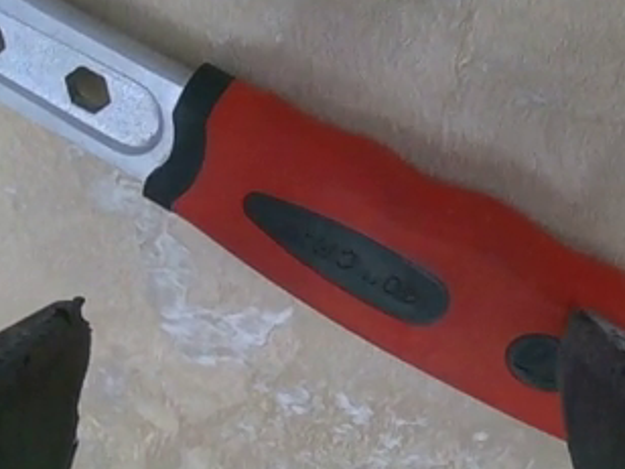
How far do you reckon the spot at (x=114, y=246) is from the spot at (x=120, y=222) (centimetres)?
0.7 cm
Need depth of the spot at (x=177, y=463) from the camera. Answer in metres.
0.223 m
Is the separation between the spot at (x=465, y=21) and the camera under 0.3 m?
Yes
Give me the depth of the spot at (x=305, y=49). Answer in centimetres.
15.4 cm
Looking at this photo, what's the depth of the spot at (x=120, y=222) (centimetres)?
18.8 cm
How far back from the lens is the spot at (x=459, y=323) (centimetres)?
15.5 cm
